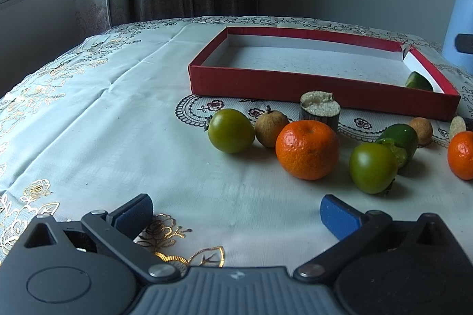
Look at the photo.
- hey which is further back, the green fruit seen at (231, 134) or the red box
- When the green fruit seen at (231, 134) and the red box are compared by camera distance, the farther is the red box.
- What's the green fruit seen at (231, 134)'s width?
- To grasp the green fruit seen at (231, 134), the gripper must open about 1.4 inches.
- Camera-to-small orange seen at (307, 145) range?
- From the viewpoint of this photo, the small orange seen at (307, 145) is 6.3 inches away.
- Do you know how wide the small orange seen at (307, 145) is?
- The small orange seen at (307, 145) has a width of 1.7 inches.
